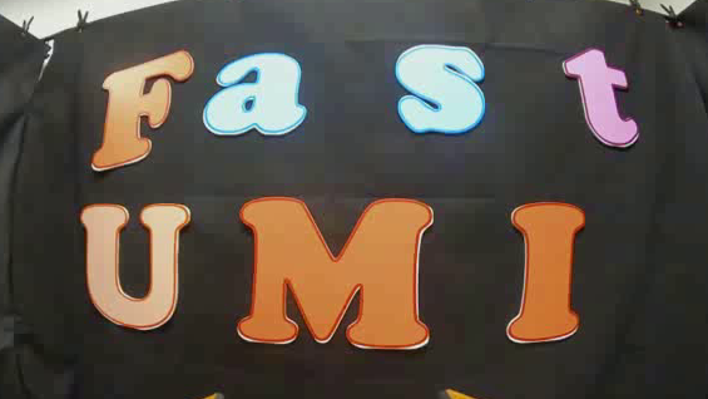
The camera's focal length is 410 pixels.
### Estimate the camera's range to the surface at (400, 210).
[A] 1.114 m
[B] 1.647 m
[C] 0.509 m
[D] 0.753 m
[D]

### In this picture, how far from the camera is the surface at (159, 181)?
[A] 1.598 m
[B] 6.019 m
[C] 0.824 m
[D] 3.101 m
[C]

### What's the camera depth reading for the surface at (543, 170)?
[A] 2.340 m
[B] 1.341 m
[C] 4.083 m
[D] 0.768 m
[D]

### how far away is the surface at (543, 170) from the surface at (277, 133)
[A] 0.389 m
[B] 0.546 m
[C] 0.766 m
[B]

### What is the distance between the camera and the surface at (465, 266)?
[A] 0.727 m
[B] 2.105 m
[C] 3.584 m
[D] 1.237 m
[A]

